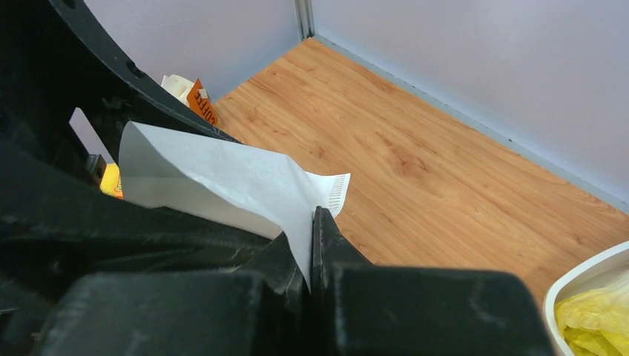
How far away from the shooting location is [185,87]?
59.7 cm

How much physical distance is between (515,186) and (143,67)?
733 millimetres

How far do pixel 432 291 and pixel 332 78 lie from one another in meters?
0.743

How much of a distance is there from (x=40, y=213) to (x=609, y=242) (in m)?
0.663

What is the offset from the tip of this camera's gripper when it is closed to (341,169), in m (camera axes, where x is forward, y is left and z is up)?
(0.454, -0.063, 0.031)

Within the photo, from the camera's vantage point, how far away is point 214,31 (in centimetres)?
69.2

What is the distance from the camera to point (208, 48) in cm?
70.6

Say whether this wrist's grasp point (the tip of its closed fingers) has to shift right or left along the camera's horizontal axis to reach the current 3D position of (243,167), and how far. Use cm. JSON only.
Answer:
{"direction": "left", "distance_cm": 2.1}

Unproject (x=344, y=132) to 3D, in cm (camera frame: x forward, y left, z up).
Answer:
(65.1, -6.8, 8.9)

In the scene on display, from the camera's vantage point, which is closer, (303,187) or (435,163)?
(303,187)

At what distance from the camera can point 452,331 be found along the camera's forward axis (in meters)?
0.030

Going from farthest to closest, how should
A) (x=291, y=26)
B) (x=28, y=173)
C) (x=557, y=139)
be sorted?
(x=291, y=26) > (x=557, y=139) > (x=28, y=173)

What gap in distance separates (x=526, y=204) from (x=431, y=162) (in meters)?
0.167

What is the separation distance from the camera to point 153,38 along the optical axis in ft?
2.012

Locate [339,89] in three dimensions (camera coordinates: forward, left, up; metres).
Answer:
(0.716, -0.063, 0.195)

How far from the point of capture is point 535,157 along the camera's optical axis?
0.578 m

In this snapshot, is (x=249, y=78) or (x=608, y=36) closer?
(x=608, y=36)

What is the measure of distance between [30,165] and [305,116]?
61.9cm

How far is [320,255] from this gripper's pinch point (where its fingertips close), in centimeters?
6.3

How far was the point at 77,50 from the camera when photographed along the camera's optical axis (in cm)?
11.2

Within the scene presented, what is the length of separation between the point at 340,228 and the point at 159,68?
19.42 inches

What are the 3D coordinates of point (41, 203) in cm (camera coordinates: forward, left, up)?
(7.9, 6.7, -0.7)

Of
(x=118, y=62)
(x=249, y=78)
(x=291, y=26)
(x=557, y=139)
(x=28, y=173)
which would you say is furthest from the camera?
(x=291, y=26)

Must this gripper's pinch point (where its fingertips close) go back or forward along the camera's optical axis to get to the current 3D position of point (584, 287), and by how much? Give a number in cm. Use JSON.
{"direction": "forward", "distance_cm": 25.2}

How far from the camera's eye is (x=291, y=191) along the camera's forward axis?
13.4 cm

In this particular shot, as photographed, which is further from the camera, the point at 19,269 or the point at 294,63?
the point at 294,63

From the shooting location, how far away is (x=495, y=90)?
56.8 cm
